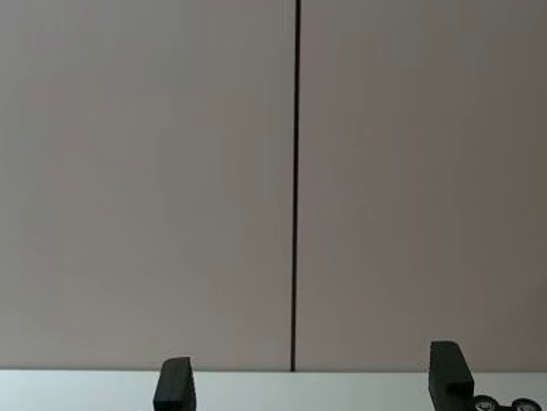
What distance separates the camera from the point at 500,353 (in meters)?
0.516

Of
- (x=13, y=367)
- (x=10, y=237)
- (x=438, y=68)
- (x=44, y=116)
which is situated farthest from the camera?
(x=13, y=367)

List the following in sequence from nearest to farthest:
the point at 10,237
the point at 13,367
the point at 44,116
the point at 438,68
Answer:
the point at 438,68, the point at 44,116, the point at 10,237, the point at 13,367

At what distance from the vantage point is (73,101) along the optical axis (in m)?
0.463

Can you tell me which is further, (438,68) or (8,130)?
(8,130)

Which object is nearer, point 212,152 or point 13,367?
point 212,152

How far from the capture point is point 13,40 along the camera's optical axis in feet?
1.477

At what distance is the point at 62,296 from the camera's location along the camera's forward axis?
20.54 inches

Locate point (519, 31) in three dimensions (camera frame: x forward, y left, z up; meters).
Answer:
(0.422, -0.185, 0.131)

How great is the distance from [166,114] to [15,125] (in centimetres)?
12.4

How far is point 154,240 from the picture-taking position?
0.499 m

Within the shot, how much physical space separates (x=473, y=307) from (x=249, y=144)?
0.243m

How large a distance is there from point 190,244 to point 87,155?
0.370 feet

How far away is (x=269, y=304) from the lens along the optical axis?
20.21 inches

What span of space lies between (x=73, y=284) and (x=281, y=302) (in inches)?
7.26

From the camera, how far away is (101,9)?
1.439 feet

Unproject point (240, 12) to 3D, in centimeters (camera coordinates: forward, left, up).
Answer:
(43.3, 2.5, 14.5)

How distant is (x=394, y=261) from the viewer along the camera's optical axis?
49.2 centimetres

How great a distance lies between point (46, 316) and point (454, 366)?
458 mm

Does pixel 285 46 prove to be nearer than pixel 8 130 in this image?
Yes

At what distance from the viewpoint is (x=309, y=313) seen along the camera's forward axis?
1.688ft

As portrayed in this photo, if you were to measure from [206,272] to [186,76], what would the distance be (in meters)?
0.169

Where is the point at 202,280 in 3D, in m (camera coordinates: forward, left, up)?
(0.509, 0.062, -0.065)
